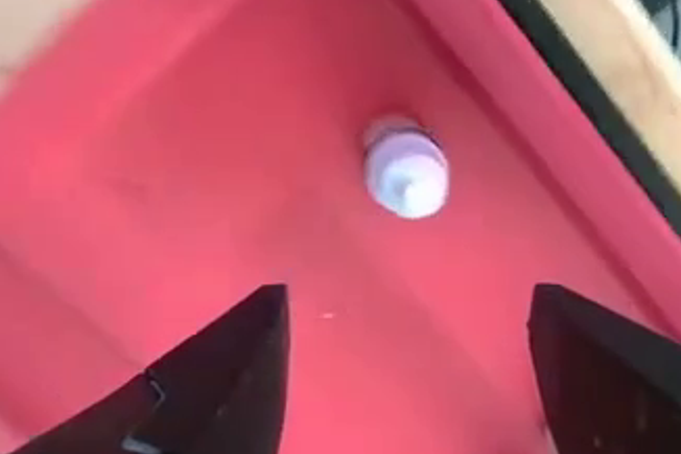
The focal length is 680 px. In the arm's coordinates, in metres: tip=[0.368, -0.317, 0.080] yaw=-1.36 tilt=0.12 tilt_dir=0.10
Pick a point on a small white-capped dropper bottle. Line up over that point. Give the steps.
Small white-capped dropper bottle: pixel (404, 170)
Spot straight below the gripper: (394, 201)
Offset right in the image: about 0.000 m
Offset up in the image: about 0.017 m
Image right, in the arm's axes = (cos(yaw), sin(yaw)) = (cos(-1.36), sin(-1.36)) = (0.209, -0.978)
Image up, in the arm's axes = (-sin(yaw), cos(yaw)) = (0.978, 0.209)
Move = offset right * image right + offset up * image up = 0.000 * (0.209, -0.978) + 0.017 * (0.978, 0.209) = (0.017, 0.004) m
New position = tip + move = (0.368, -0.317) + (0.017, 0.004) = (0.385, -0.313) m
Length of the move = sqrt(0.017^2 + 0.004^2) = 0.017 m
Lined up already (within 0.02 m)? 0.017 < 0.02, so yes
